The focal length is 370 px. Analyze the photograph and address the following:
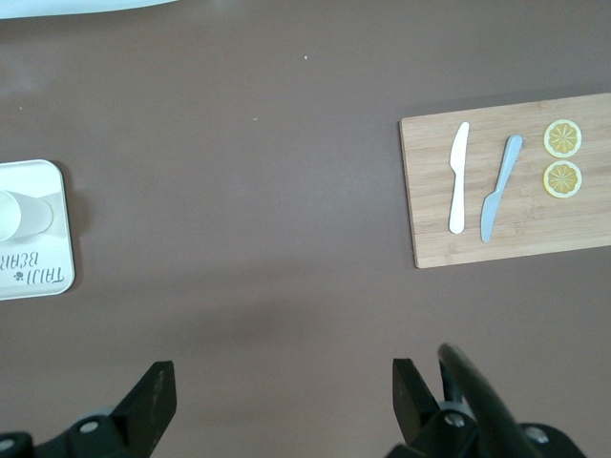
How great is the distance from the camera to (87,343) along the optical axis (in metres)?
0.608

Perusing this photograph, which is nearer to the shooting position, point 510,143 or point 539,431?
point 539,431

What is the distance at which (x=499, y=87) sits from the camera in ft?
1.914

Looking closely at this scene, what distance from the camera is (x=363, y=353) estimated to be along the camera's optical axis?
601mm

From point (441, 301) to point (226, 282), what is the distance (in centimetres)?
34.9

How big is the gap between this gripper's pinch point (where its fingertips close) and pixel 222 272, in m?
0.455

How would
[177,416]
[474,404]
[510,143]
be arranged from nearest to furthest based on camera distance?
[474,404]
[510,143]
[177,416]

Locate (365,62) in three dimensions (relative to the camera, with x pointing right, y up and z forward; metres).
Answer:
(0.091, 0.268, 0.586)

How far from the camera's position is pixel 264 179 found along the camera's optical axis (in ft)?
1.950

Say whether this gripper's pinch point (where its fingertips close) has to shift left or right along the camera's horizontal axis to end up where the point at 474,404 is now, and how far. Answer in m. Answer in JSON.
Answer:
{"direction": "right", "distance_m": 0.053}

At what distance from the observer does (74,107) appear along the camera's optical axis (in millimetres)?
595

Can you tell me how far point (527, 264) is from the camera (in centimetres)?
59.1

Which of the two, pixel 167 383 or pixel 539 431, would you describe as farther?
pixel 167 383

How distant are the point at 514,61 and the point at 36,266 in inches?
33.14

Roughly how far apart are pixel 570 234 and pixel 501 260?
0.367ft

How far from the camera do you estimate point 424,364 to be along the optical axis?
600mm

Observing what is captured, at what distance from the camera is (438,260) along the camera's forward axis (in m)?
0.583

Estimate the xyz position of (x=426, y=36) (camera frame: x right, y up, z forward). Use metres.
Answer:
(0.188, 0.308, 0.583)

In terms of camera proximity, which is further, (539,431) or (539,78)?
(539,78)

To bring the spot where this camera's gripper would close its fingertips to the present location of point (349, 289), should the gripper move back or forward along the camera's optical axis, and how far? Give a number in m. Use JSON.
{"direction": "forward", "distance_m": 0.434}

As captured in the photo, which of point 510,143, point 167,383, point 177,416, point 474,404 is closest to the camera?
point 474,404

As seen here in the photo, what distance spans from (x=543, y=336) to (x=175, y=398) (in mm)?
633

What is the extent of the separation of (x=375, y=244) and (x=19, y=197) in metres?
0.536

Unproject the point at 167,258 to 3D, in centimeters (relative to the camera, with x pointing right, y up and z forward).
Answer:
(-22.9, -4.5, 60.1)

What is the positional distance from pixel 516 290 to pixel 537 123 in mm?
266

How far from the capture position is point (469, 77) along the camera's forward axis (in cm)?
58.4

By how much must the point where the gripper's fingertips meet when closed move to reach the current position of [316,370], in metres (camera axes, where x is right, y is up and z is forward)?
(0.025, -0.170, 0.439)
